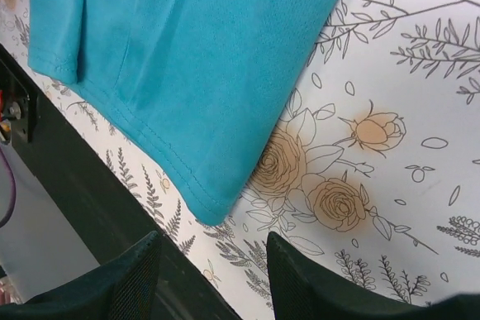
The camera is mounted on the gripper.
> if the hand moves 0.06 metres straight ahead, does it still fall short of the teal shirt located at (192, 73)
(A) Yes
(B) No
A
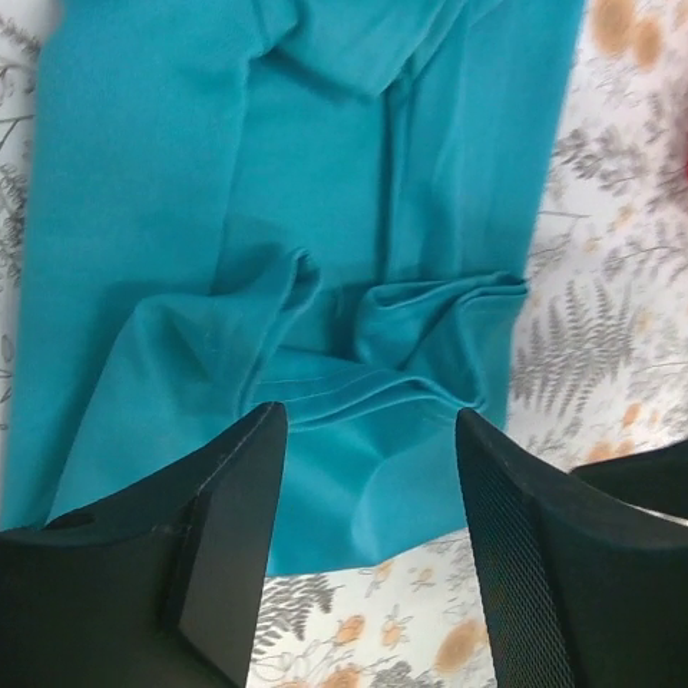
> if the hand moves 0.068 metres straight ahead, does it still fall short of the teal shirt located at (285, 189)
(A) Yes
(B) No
A
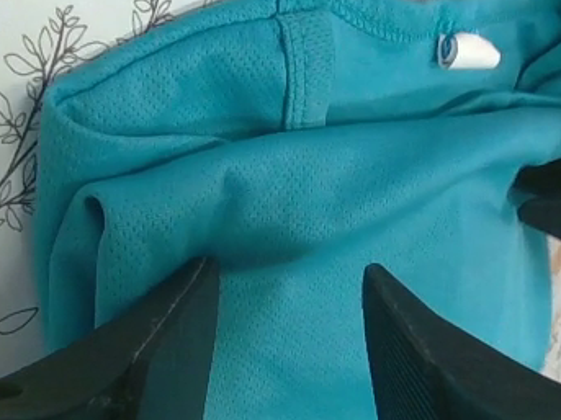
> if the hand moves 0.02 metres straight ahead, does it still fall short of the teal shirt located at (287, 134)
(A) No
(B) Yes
B
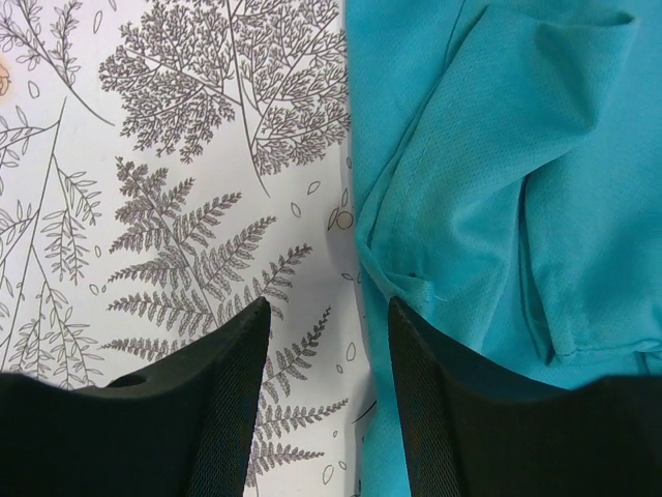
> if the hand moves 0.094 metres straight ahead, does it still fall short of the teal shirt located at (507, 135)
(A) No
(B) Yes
A
